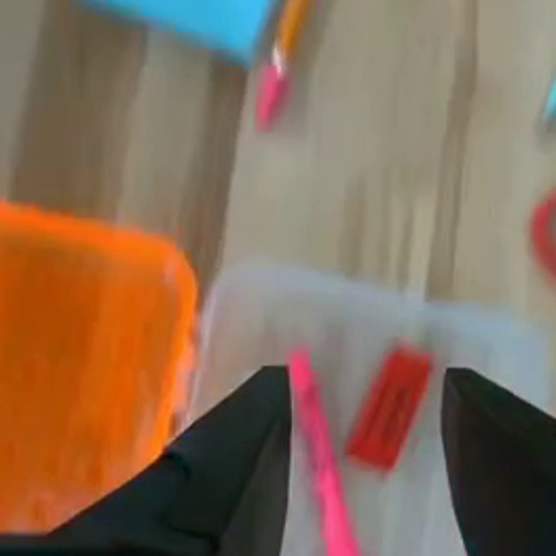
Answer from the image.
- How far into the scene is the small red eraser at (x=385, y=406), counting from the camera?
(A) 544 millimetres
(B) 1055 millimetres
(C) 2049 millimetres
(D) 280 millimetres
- (D)
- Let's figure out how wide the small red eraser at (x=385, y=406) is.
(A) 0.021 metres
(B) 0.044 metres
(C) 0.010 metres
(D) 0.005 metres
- (A)
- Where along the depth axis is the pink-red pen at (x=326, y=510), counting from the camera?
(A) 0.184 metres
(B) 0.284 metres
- (B)
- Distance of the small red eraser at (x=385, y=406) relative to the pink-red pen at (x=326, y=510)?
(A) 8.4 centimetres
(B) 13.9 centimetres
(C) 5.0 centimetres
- (C)
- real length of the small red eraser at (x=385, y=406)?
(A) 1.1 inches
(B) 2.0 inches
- (B)
